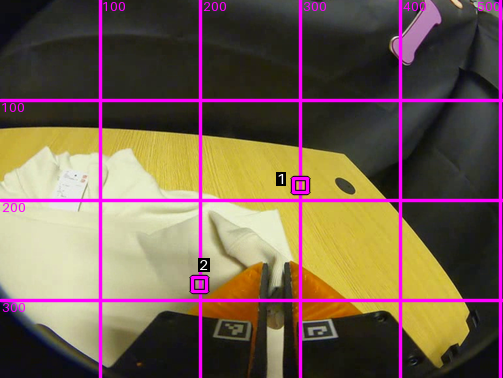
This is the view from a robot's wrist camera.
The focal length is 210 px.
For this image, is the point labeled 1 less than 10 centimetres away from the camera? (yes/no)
No.
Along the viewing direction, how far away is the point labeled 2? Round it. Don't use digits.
Sixteen centimetres.
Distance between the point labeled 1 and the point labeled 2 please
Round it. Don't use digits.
Twenty-six centimetres.
